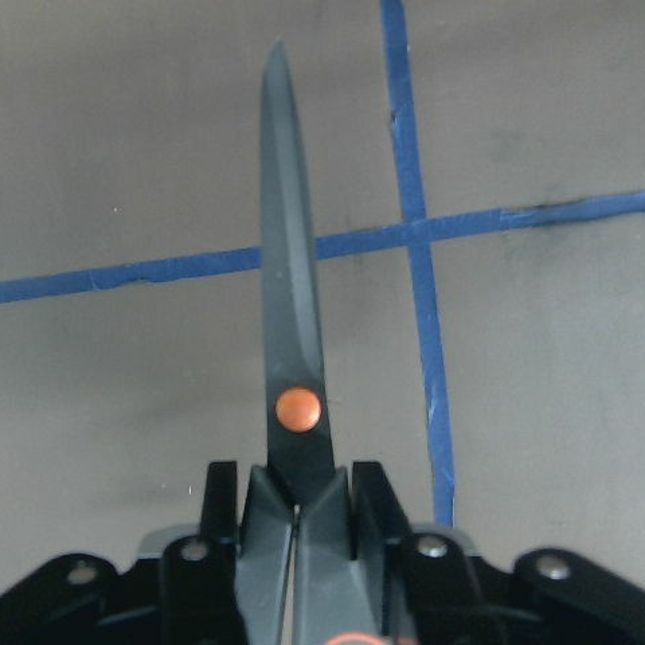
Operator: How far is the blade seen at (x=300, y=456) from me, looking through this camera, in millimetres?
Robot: 149 mm
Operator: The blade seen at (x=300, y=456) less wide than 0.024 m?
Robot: yes
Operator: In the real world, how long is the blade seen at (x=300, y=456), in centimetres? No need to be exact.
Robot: 11 cm
